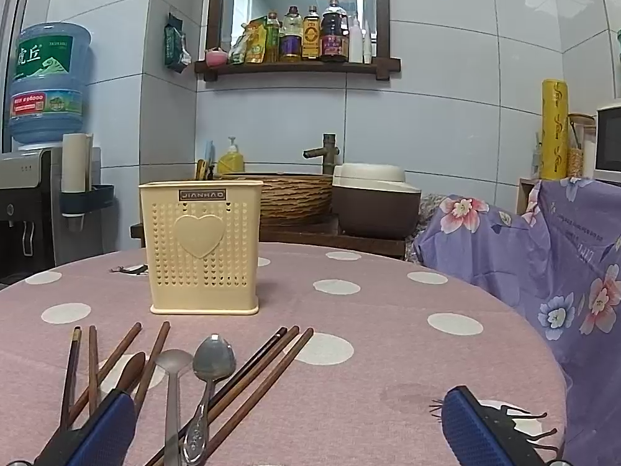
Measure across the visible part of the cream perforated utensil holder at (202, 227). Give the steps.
Actual size ~ 13.0 cm
Opposite edges: (146, 247), (258, 247)
Size in pixels = 258 - 146 = 112 px
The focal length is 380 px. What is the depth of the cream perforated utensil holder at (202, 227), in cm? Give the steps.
Depth = focal length * actual size / size in pixels = 380 * 13.0 / 112 = 44.1 cm
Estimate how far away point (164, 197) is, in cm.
40.1
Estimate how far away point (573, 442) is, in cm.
56.2
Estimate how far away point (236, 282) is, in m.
0.44
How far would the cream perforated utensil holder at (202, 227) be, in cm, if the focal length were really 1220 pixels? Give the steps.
Depth = focal length * actual size / size in pixels = 1220 * 13.0 / 112 = 141.6 cm
